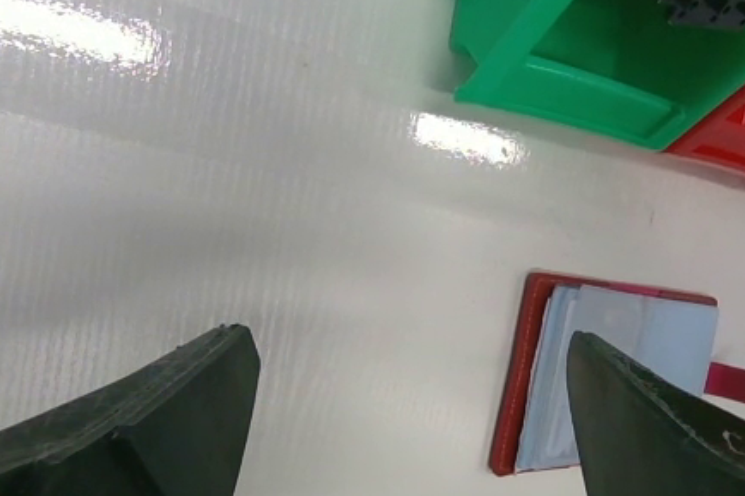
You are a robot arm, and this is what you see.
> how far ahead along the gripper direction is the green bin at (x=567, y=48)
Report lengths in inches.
About 7.7 in, forward only.
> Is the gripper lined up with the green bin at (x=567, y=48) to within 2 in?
nope
